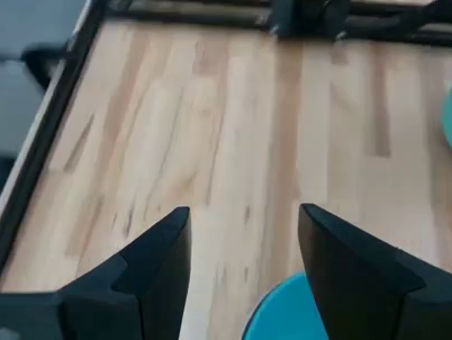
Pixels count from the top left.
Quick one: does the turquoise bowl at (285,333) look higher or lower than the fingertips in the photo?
lower
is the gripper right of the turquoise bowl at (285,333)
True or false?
false
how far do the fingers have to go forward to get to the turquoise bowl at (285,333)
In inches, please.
4.8
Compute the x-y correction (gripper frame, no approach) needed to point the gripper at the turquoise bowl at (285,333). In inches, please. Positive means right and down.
(1.9, 6.7)
